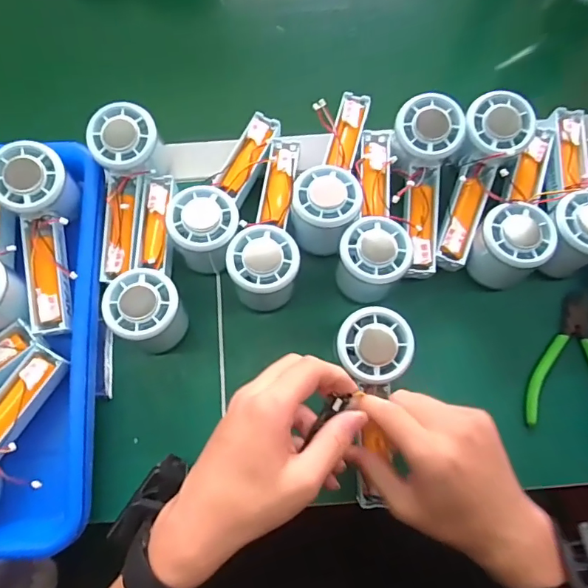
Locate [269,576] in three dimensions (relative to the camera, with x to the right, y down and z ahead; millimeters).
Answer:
(-21, 234, 383)

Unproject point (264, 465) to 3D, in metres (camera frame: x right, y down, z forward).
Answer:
(-0.018, 0.101, 0.273)

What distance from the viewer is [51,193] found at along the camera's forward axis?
377 millimetres

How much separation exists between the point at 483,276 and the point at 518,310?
0.156ft

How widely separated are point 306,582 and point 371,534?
6.6 cm

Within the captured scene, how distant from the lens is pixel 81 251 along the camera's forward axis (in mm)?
397

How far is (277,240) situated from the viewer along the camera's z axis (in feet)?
1.256

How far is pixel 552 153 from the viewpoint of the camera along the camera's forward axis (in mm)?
435

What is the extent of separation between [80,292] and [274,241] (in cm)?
16.6

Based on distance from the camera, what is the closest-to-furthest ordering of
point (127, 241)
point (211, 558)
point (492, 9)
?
point (211, 558)
point (127, 241)
point (492, 9)

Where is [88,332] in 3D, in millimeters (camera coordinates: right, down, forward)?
(-169, 33, 384)

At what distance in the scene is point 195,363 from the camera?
1.362ft

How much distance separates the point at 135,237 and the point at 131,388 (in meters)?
0.131

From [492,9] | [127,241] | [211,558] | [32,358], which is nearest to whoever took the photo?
[211,558]

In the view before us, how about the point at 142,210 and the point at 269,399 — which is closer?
the point at 269,399

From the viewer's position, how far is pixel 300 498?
0.273m

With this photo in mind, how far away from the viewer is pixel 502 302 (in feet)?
1.419

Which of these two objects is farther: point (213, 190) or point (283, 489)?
point (213, 190)

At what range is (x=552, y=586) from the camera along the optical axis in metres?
0.308

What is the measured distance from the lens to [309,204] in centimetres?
38.8

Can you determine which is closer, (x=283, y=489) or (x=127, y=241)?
(x=283, y=489)

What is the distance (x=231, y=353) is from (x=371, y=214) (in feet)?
0.565

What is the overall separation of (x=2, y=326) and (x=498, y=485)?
38.4 centimetres
